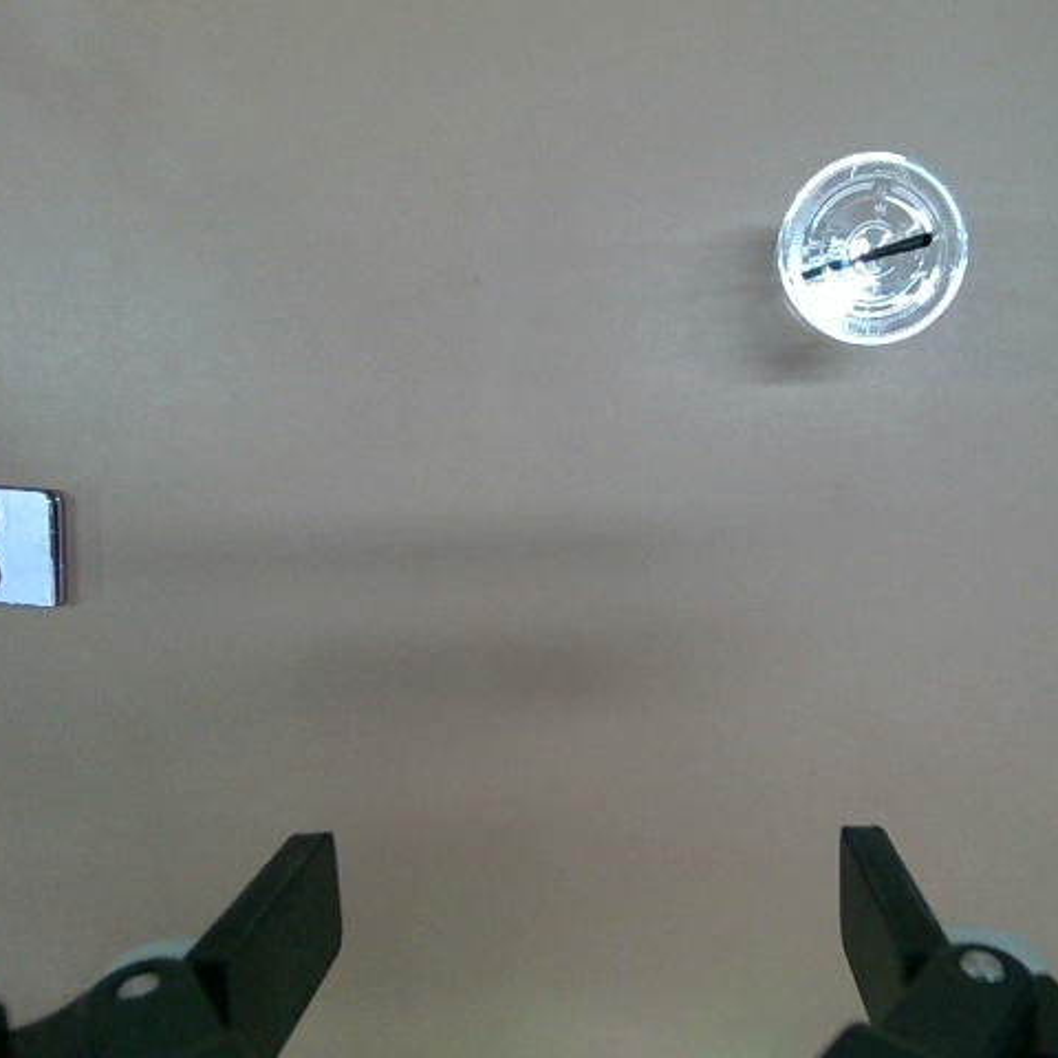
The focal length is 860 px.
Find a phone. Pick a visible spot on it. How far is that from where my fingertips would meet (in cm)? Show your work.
Where the fingertips would meet: pixel (590, 843), depth ≈ 16.4 cm
Phone: pixel (7, 530), depth ≈ 60.8 cm
Ahead = object depth - fingertip depth = 60.8 - 16.4 = 44.4 cm
Right of the fingertips ≈ -44.9 cm
Down from the fingertips ≈ -6.2 cm
Total distance = √(ahead² + right² + down²) = √(44.4² + (-44.9)² + (-6.2)²) = 63.4 cm
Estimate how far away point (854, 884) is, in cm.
14.1
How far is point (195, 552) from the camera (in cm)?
62.2
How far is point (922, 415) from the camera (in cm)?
58.7
